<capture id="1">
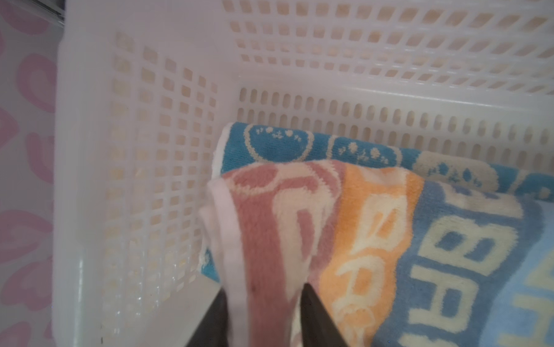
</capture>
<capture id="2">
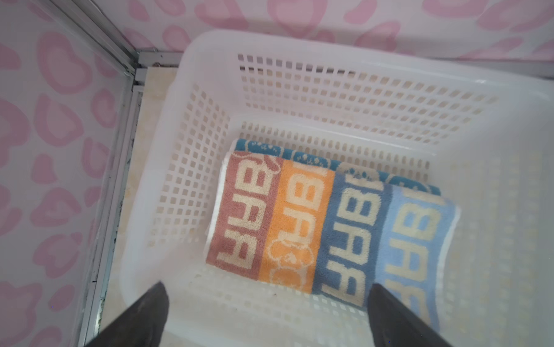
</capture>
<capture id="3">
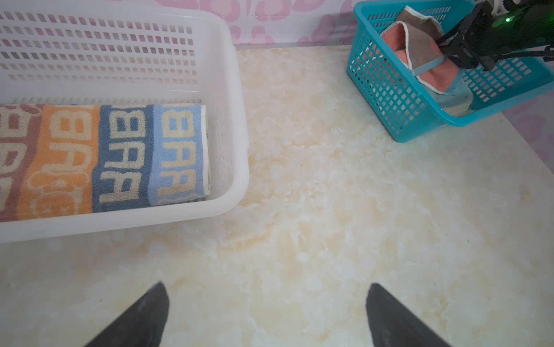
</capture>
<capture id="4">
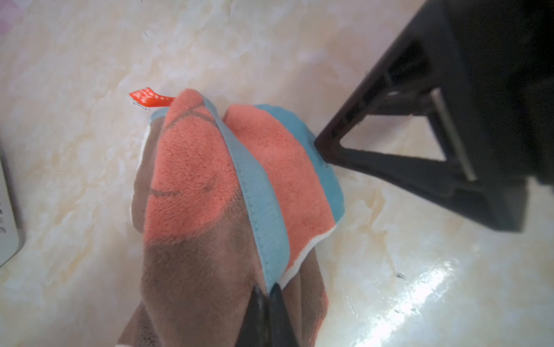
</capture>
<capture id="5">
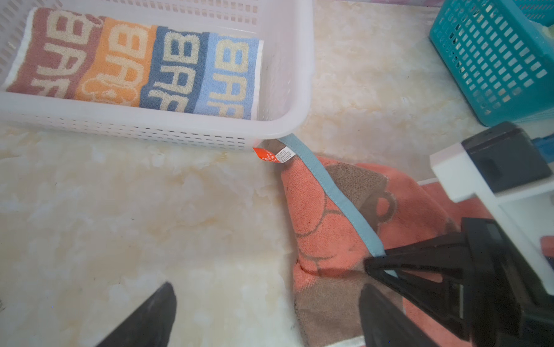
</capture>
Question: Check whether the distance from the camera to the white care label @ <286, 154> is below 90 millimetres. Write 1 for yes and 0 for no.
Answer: 0

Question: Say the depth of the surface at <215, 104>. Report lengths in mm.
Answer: Approximately 225 millimetres.

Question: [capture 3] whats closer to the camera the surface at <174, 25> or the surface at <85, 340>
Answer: The surface at <85, 340>.

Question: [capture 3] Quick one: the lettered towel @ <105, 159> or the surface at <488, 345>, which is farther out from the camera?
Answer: The surface at <488, 345>.

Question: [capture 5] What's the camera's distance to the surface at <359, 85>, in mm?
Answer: Approximately 328 millimetres.

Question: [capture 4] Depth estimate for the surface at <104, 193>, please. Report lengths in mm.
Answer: Approximately 199 millimetres.

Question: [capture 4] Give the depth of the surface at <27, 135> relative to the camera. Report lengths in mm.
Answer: Approximately 235 millimetres.

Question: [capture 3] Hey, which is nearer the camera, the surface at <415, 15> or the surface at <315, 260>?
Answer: The surface at <315, 260>.

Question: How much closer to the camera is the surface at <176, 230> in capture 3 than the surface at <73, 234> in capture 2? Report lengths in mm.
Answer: 44 millimetres.

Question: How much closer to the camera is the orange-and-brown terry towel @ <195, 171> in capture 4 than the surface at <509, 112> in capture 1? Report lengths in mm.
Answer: 57 millimetres.

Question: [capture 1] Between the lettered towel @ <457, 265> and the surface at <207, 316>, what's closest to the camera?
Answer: The surface at <207, 316>.

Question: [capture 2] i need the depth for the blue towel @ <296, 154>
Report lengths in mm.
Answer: Approximately 269 millimetres.

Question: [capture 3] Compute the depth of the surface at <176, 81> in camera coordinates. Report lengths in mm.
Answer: Approximately 324 millimetres.

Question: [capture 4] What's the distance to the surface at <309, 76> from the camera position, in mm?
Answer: Approximately 182 millimetres.

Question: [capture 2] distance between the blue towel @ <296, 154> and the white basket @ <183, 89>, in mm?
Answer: Approximately 148 millimetres.

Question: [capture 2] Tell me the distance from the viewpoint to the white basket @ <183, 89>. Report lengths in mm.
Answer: Approximately 201 millimetres.

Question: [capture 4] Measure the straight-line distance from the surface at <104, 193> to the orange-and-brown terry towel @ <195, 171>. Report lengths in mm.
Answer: Approximately 172 millimetres.

